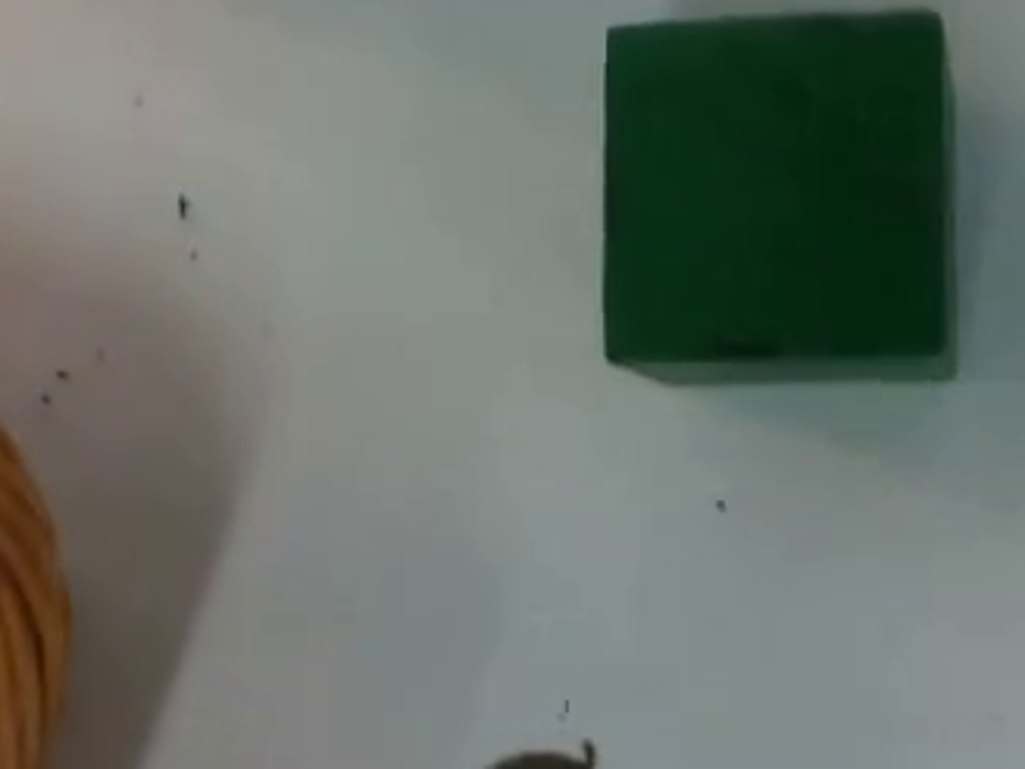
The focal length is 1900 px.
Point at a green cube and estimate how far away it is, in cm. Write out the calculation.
Location: (776, 142)
Endpoints: (609, 199), (952, 194)
Size in pixels = √((952 - 609)² + (199 - 194)²) = 343 px
Real size ≈ 4.9 cm
Distance from the camera = focal length · real size / size in pixels = 1900 · 4.9 / 343 = 27.1 cm
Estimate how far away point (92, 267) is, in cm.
33.9
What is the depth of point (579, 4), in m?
0.329
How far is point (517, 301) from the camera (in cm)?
32.6
